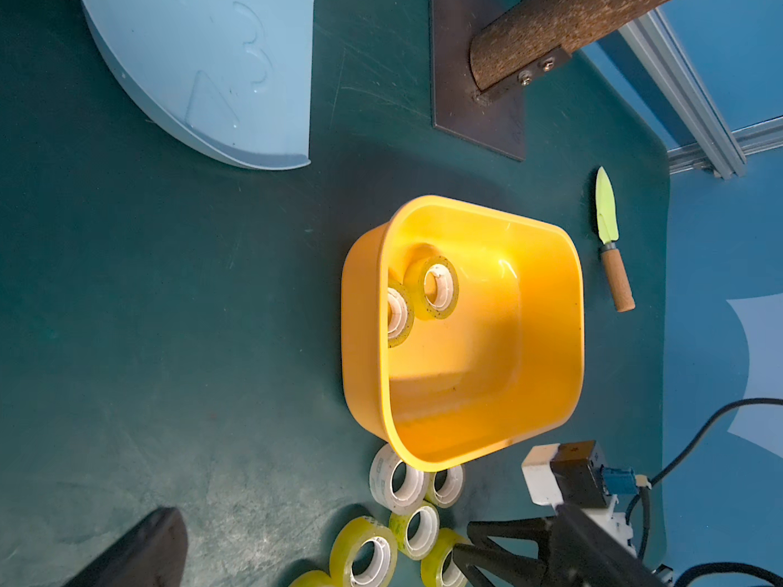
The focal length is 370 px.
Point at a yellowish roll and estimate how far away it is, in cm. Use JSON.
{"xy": [447, 580], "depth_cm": 31.2}
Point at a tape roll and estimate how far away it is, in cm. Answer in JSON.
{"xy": [377, 575], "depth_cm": 26.5}
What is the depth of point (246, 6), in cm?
22.4
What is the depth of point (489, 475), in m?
0.364
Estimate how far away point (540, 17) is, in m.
0.298
